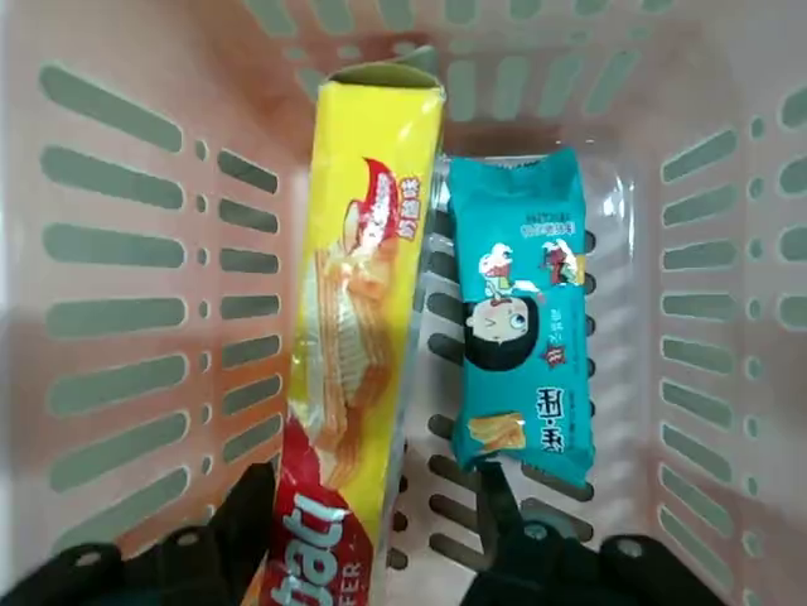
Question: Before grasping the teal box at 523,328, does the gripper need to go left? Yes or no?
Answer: No.

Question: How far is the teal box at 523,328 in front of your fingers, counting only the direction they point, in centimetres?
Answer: Approx. 2.9cm.

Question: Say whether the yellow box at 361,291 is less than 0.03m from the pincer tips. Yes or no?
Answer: No.

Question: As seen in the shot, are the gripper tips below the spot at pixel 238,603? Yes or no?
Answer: No.

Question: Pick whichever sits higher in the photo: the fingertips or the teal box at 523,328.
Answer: The teal box at 523,328.

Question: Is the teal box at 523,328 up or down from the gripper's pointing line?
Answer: Up.

